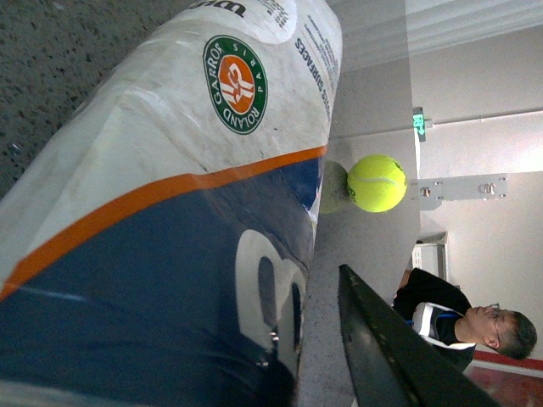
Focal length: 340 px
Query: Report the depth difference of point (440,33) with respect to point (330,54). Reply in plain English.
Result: Depth difference is 81.2 centimetres.
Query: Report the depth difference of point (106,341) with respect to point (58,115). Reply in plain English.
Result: Depth difference is -4.8 centimetres.
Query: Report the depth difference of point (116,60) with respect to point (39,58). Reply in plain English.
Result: Depth difference is 2.5 centimetres.
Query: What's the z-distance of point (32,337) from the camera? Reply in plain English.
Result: 6.3 centimetres or so.
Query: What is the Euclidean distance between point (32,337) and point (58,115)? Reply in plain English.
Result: 8.6 centimetres or so.
